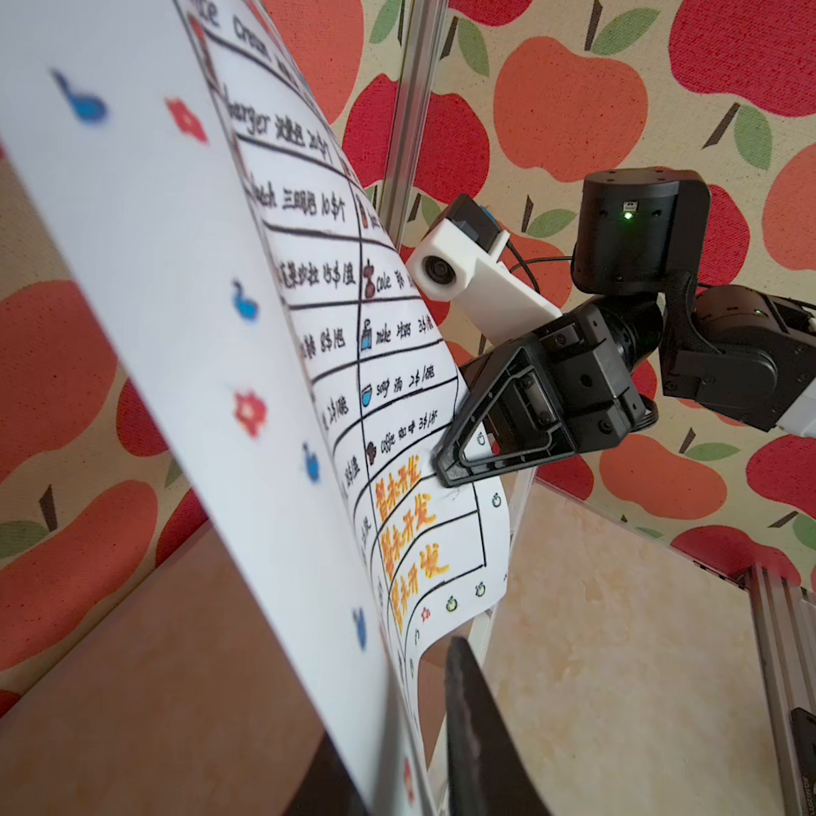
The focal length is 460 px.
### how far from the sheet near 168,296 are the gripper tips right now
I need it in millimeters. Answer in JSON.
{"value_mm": 81}

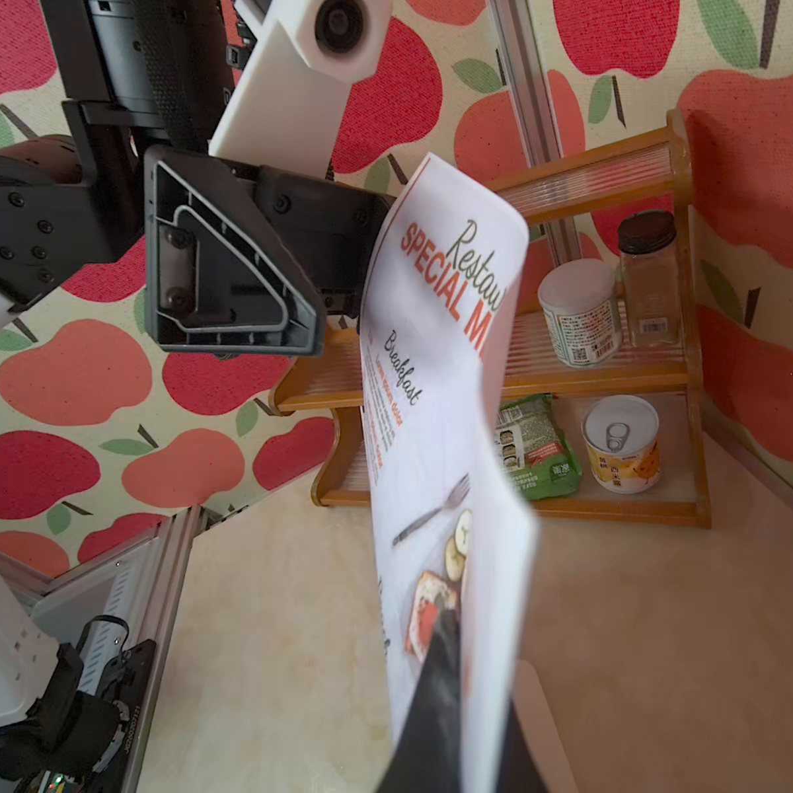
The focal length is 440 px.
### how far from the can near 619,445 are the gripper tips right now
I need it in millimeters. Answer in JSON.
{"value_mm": 383}

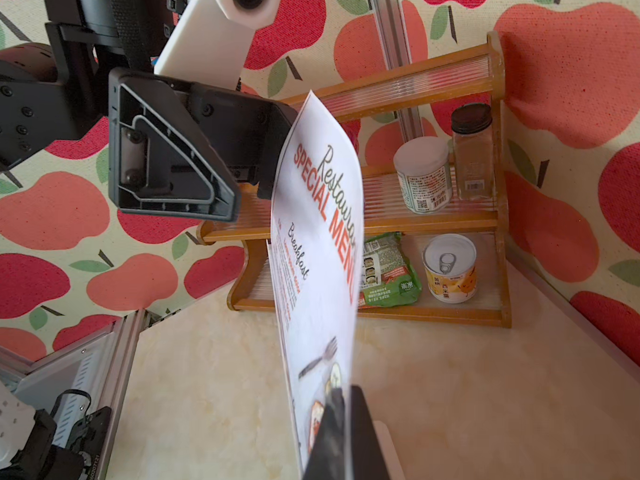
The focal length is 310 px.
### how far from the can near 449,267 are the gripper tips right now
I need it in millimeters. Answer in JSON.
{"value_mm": 380}

